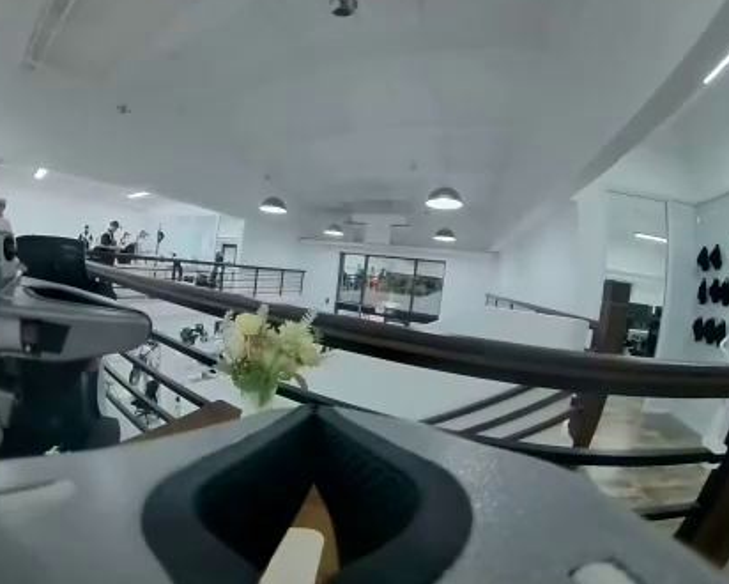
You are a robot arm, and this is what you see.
distance camera to the surface at (381, 169): 4.73 m
depth at the surface at (298, 76): 2.59 m
range to the surface at (112, 94): 1.97 m
range to the surface at (460, 107): 3.01 m
straight-line distance the surface at (524, 66) to the surface at (112, 94): 4.98 m
farther one between the surface at (524, 66) and the surface at (370, 165): The surface at (370, 165)
the surface at (340, 154) z distance from camera: 4.33 m
